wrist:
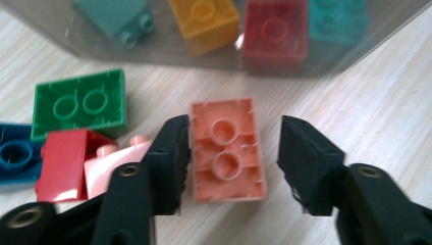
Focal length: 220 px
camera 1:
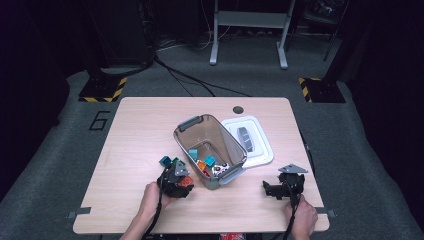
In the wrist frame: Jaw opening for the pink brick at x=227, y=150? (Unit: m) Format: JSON {"value_m": 0.028}
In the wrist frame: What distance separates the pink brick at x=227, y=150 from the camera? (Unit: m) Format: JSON {"value_m": 0.093}
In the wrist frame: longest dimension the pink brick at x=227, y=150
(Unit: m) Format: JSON {"value_m": 0.042}
